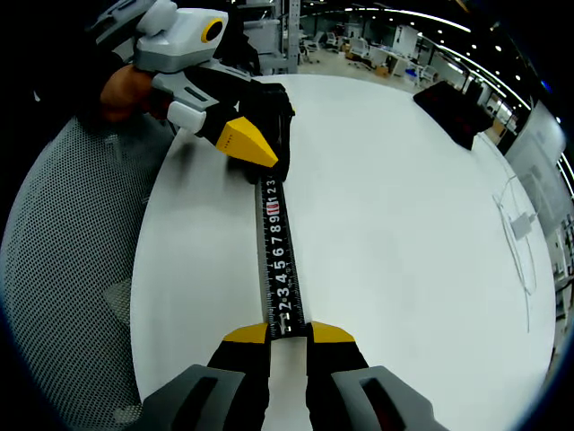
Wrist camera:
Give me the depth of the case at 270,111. 0.142 m.
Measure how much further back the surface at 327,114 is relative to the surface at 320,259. 0.108 m.
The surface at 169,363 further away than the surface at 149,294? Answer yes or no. No.
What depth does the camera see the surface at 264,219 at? 0.152 m.
